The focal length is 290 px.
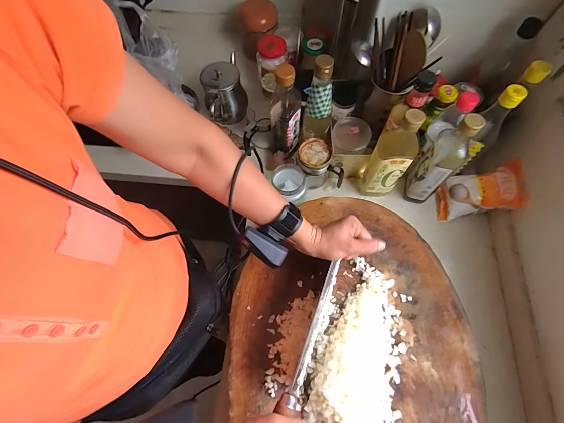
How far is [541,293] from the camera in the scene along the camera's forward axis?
1.730 feet

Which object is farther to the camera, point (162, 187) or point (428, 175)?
point (162, 187)

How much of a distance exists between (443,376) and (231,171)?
0.45 meters

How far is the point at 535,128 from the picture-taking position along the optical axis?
58.0cm

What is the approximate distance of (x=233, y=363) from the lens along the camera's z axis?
45.8 cm

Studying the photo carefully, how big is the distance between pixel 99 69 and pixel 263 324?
41.3cm

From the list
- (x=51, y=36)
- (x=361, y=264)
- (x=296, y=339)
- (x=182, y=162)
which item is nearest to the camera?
(x=51, y=36)

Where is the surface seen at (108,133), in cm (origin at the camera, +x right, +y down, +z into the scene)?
(-17.6, -7.9, 29.1)

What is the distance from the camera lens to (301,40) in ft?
2.31

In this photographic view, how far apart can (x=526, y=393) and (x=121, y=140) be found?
75.0cm

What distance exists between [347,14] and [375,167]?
42.0 cm

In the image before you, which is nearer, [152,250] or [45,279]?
[45,279]

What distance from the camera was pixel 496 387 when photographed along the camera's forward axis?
1.805ft

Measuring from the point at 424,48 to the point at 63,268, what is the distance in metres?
0.67

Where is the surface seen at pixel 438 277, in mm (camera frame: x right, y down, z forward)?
(278, 117, 511)

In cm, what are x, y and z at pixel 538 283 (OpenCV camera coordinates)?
(47.8, 13.5, 53.7)

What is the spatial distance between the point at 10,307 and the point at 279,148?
560 millimetres

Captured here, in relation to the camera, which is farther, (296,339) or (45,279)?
(296,339)

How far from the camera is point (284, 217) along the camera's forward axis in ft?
1.34

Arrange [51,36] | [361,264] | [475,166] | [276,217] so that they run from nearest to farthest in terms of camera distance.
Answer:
1. [51,36]
2. [276,217]
3. [361,264]
4. [475,166]

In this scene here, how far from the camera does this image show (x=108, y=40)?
21.0cm

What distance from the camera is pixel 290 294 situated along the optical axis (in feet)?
1.64

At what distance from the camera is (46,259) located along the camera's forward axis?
0.19 m
